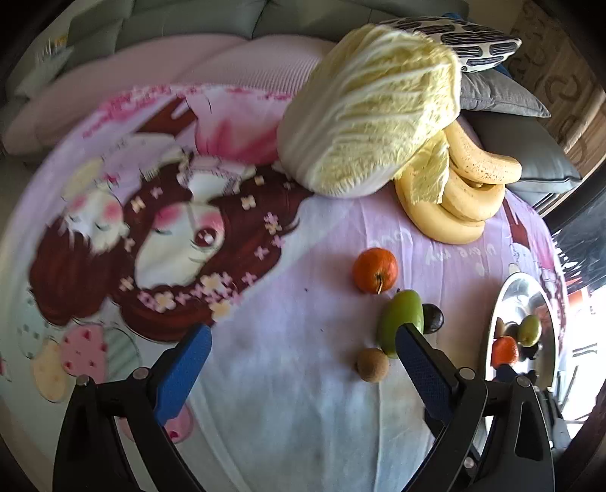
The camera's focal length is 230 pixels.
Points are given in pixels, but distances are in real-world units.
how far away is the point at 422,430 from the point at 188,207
Straight line: 29.4 cm.
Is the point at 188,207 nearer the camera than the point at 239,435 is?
No
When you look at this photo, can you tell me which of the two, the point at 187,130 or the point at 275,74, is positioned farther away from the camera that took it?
The point at 275,74 is deeper.
